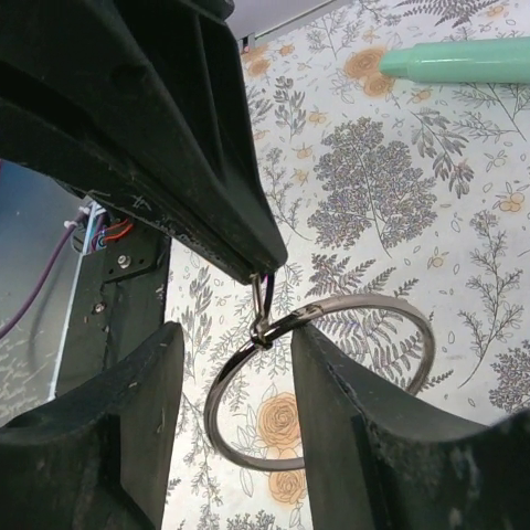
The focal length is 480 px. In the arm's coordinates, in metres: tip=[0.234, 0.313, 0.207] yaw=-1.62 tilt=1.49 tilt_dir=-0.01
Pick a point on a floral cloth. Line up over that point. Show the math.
Floral cloth: pixel (494, 201)
Where the gripper would land: (389, 460)
Gap right in the picture ≈ 0.107 m
Gap up in the picture ≈ 0.167 m
Picture right, in the arm's axes = (cos(yaw), sin(yaw)) = (cos(-1.62), sin(-1.62)) = (-0.049, -0.999)
Picture up, in the arm's axes = (-sin(yaw), cos(yaw)) = (0.999, -0.049)
Move = gap right × picture right + gap up × picture up = 0.107 × (-0.049, -0.999) + 0.167 × (0.999, -0.049) = (0.162, -0.115) m
Target = tip + move = (0.234, 0.313) + (0.162, -0.115) = (0.396, 0.198) m
Distance to move = √(0.162² + (-0.115)²) = 0.199 m
Lined up before moving (within 0.02 m)? 0.199 ≥ 0.02, so no
